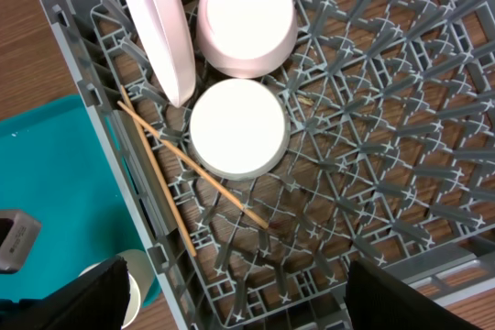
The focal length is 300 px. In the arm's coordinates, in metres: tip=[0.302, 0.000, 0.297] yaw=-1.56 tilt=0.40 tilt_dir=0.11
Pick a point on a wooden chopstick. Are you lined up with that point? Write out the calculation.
Wooden chopstick: pixel (179, 152)
Where the gripper would land: (246, 183)
Offset right in the picture ~ -0.082 m
Offset up in the picture ~ 0.039 m
Picture right, in the arm's axes = (cos(yaw), sin(yaw)) = (cos(-1.56), sin(-1.56)) = (0.011, -1.000)
Picture up, in the arm's axes = (-sin(yaw), cos(yaw)) = (1.000, 0.011)
Move = offset right * picture right + offset up * picture up = -0.082 * (0.011, -1.000) + 0.039 * (1.000, 0.011) = (0.038, 0.082) m
New position = tip + move = (0.302, 0.000) + (0.038, 0.082) = (0.340, 0.082) m
Distance to move = sqrt(0.038**2 + 0.082**2) = 0.090 m
Lined up (within 0.02 m)? 0.090 >= 0.02, so no
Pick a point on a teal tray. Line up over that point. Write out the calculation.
Teal tray: pixel (28, 165)
Where the gripper would land: (246, 183)
Offset right in the picture ~ -0.307 m
Offset up in the picture ~ 0.019 m
Picture right, in the arm's axes = (cos(yaw), sin(yaw)) = (cos(-1.56), sin(-1.56)) = (0.011, -1.000)
Picture up, in the arm's axes = (-sin(yaw), cos(yaw)) = (1.000, 0.011)
Move = offset right * picture right + offset up * picture up = -0.307 * (0.011, -1.000) + 0.019 * (1.000, 0.011) = (0.016, 0.307) m
New position = tip + move = (0.302, 0.000) + (0.016, 0.307) = (0.318, 0.307) m
Distance to move = sqrt(0.016**2 + 0.307**2) = 0.307 m
Already lined up (within 0.02 m)? 0.307 >= 0.02, so no
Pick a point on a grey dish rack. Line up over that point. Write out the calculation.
Grey dish rack: pixel (382, 196)
Where the gripper would land: (246, 183)
Offset right in the picture ~ 0.171 m
Offset up in the picture ~ -0.014 m
Picture right, in the arm's axes = (cos(yaw), sin(yaw)) = (cos(-1.56), sin(-1.56)) = (0.011, -1.000)
Picture up, in the arm's axes = (-sin(yaw), cos(yaw)) = (1.000, 0.011)
Move = offset right * picture right + offset up * picture up = 0.171 * (0.011, -1.000) + (-0.014) * (1.000, 0.011) = (-0.012, -0.171) m
New position = tip + move = (0.302, 0.000) + (-0.012, -0.171) = (0.290, -0.171) m
Distance to move = sqrt((-0.012)**2 + (-0.171)**2) = 0.171 m
Already lined up (within 0.02 m)? 0.171 >= 0.02, so no
